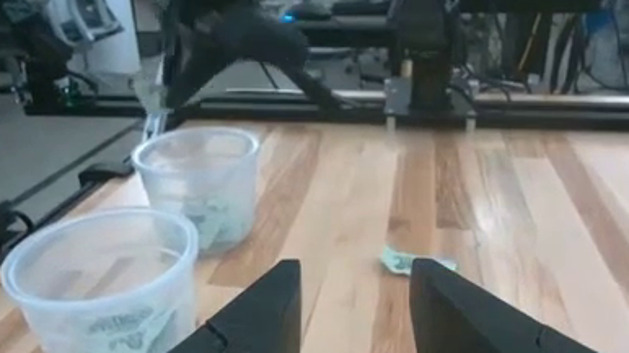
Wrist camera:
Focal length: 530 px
**For this image, determine the depth of the spot at pixel (308, 88). Report lengths in millimetres. No need to be exact. Say it as you would aloud.**
Seven hundred fifty-seven millimetres.

**What distance is the spot at pixel (419, 278) from the camera at, in millimetres? No need to be exact. Say it as you would aloud.**
Ninety-nine millimetres.

**Tell me the distance from the viewpoint to the spot at pixel (20, 217). Report lengths in millimetres. No need to be exact. Say it as you would aloud.**
Four hundred eighty-six millimetres.

**Looking at this photo, what's the depth of the spot at pixel (515, 272), in millimetres? No need to be exact. Say it as you would aloud.**
Four hundred twelve millimetres.

**Which is closer to where the photo was taken from, the spot at pixel (57, 267) or the spot at pixel (4, 251)?**
The spot at pixel (57, 267).

